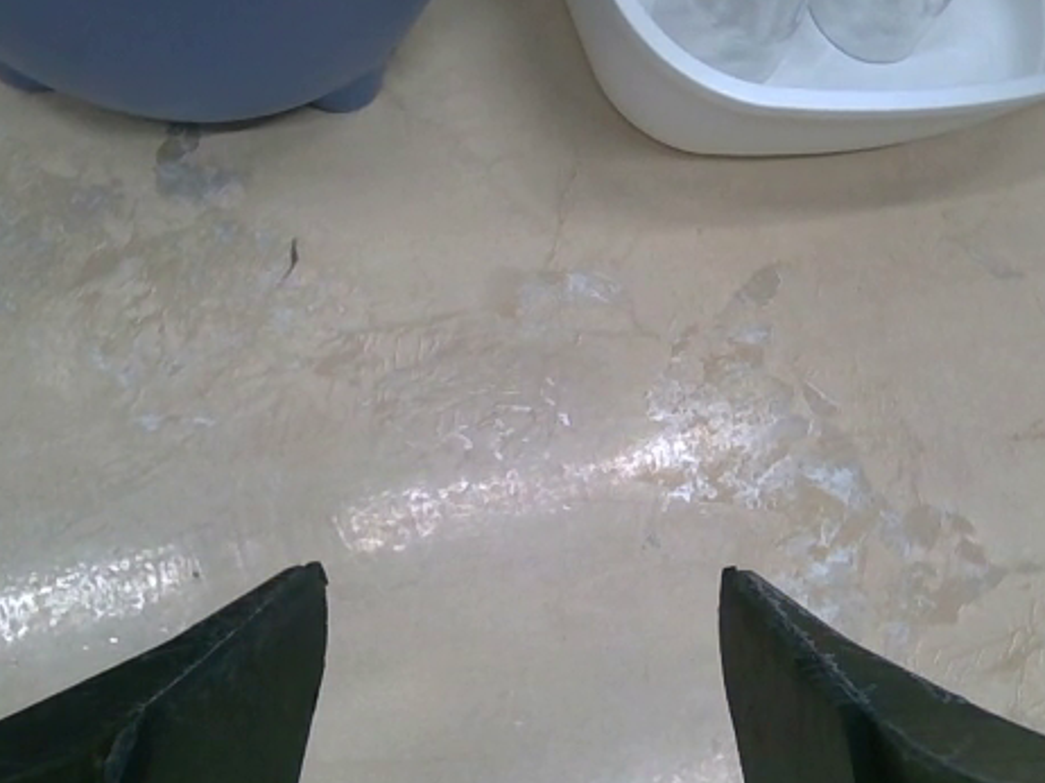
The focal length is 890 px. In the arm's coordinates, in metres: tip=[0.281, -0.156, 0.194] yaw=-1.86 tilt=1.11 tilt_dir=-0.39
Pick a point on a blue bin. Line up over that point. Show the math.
Blue bin: at (163, 3)
Spot straight below the gripper: (434, 632)
Gap right in the picture ≈ -0.091 m
Gap up in the picture ≈ 0.167 m
Picture right, in the arm's axes = (cos(yaw), sin(yaw)) = (cos(-1.86), sin(-1.86)) = (-0.285, -0.958)
Picture up, in the arm's axes = (-sin(yaw), cos(yaw)) = (0.958, -0.285)
Move = gap right · picture right + gap up · picture up = -0.091 · (-0.285, -0.958) + 0.167 · (0.958, -0.285) = (0.186, 0.040) m
Target = tip + move = (0.281, -0.156) + (0.186, 0.040) = (0.467, -0.116) m
Length of the move = √(0.186² + 0.040²) = 0.190 m
Lined up to begin with (within 0.02 m)? 0.190 ≥ 0.02, so no
